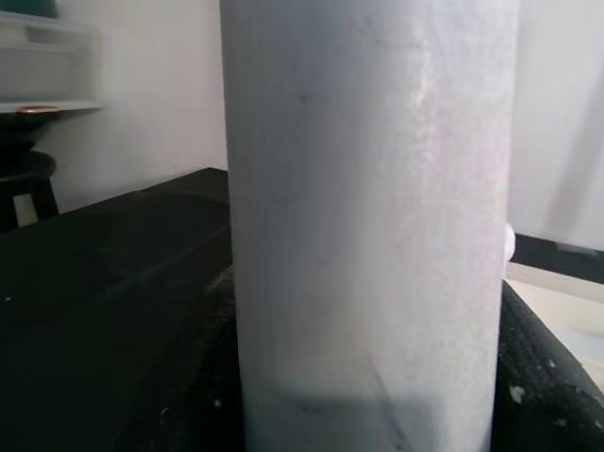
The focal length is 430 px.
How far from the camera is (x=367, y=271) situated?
0.053 m

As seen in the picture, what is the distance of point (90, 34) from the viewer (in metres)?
0.846

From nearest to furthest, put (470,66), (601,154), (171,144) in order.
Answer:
(470,66) → (601,154) → (171,144)

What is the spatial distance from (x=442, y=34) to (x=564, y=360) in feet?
0.160

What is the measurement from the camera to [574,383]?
0.058 m

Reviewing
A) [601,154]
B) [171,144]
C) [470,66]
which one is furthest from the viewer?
[171,144]

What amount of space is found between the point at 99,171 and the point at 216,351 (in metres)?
0.968

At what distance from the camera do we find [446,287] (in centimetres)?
5.5

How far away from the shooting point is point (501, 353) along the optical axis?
6.3cm

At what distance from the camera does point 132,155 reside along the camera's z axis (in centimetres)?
89.0

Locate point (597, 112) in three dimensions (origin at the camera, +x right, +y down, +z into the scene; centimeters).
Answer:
(42.8, -16.5, 60.9)

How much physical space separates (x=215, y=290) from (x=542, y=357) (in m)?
0.053

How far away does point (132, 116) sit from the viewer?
2.837ft

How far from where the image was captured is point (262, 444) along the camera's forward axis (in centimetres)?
6.2

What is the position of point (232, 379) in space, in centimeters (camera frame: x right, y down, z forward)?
(-1.0, 2.3, 6.4)

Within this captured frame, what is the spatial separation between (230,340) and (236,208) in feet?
0.068

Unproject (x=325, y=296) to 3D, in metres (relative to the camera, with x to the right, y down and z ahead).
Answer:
(0.003, 0.009, 0.054)

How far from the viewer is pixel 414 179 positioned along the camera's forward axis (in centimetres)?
5.3

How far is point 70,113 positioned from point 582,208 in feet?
3.217

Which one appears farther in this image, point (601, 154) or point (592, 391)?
point (601, 154)

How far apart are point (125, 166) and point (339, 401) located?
3.082 ft

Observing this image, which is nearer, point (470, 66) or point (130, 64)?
point (470, 66)
